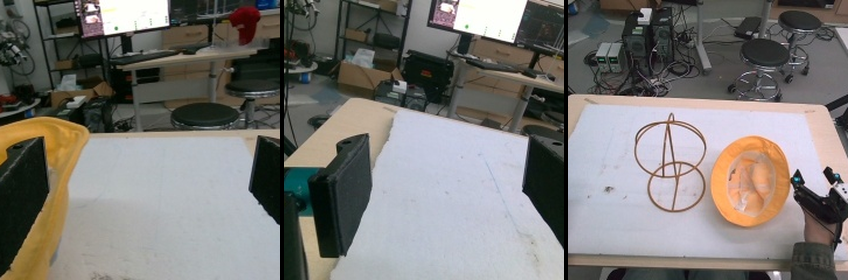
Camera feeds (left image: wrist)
what is distance of the spot at pixel (239, 222) to the camera
A rough figure will do. ~26 cm.
Is the yellow brim at (67, 138) less than 30 cm from the camera? Yep.
Which object has the greater depth, the spot at pixel (180, 264) or the spot at pixel (41, 190)? The spot at pixel (180, 264).
Who's closer to the camera, the spot at pixel (158, 22) or the spot at pixel (49, 73)? The spot at pixel (158, 22).
In the actual world, the yellow brim at (67, 138) is how far from the spot at pixel (158, 22)? A rough figure will do. ~174 cm.
